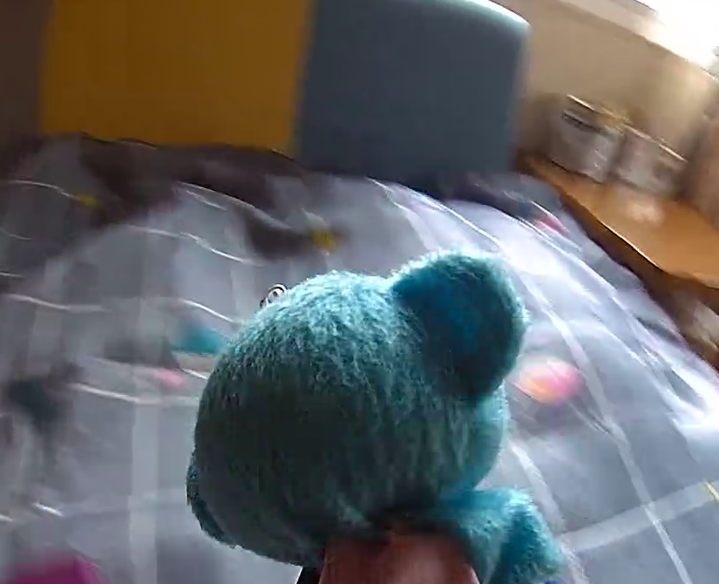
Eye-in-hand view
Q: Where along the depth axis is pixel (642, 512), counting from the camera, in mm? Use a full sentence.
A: Pixel (642, 512) appears at a camera distance of 390 millimetres.
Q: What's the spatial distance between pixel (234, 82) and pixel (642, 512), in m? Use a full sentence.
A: The distance of pixel (234, 82) from pixel (642, 512) is about 0.748 metres.
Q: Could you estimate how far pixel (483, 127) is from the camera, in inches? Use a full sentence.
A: In camera coordinates, pixel (483, 127) has a depth of 34.5 inches.
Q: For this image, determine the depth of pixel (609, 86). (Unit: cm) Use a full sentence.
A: The estimated depth of pixel (609, 86) from the camera is 120.6 centimetres.
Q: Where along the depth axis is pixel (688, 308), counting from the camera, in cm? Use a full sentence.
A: Pixel (688, 308) lies at roughly 94.3 centimetres from the camera.
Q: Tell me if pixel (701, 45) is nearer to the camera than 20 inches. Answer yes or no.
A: No
